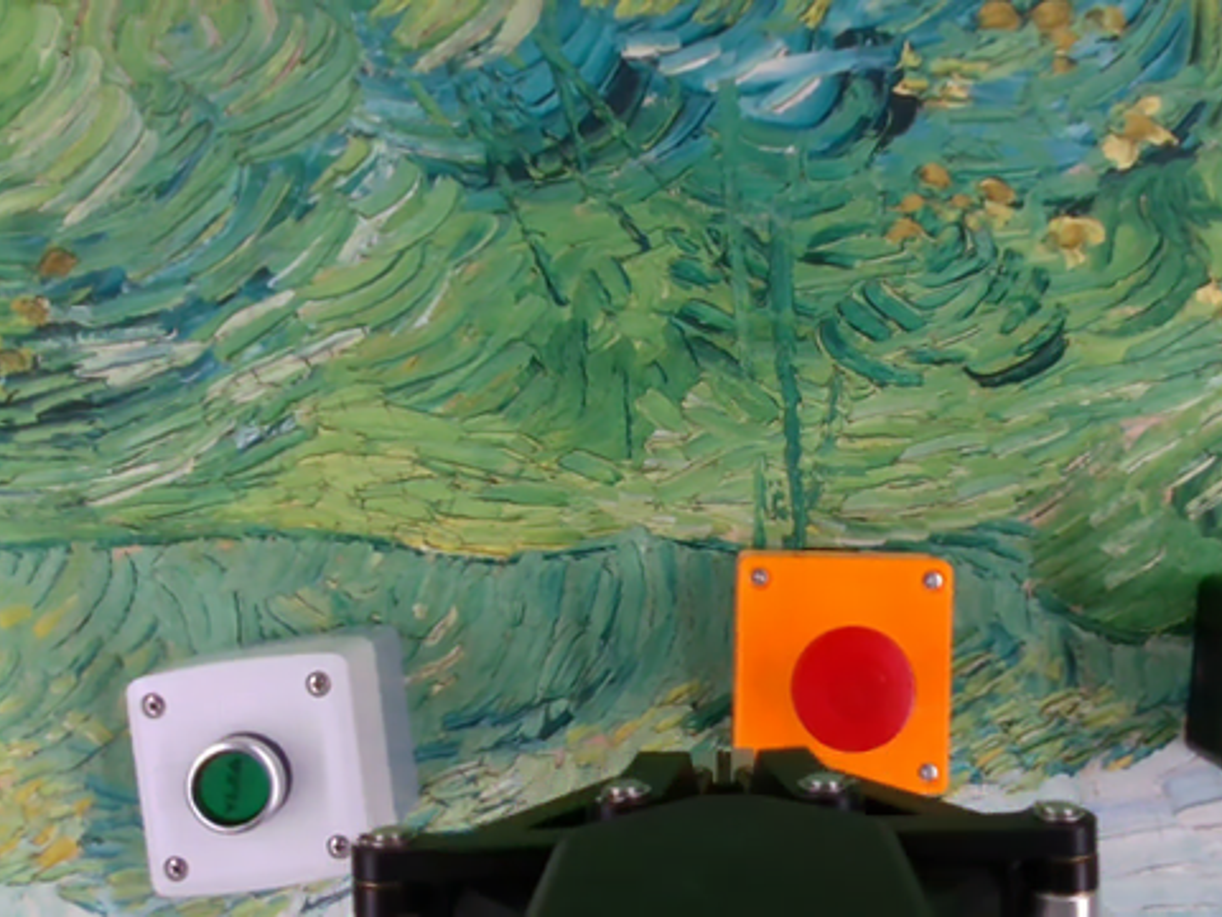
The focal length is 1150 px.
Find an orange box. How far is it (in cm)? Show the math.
Position in the image: (843, 615)
Opposite edges: (737, 670), (951, 674)
Span in the image = sqrt((951 - 737)^2 + (674 - 670)^2) = 214 px
Physical span: about 7.2 cm
Depth = focal length * physical span / span in the image = 1150 * 7.2 / 214 = 38.7 cm
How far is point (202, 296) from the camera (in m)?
0.440
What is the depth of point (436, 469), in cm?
44.3
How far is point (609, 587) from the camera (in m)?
0.446
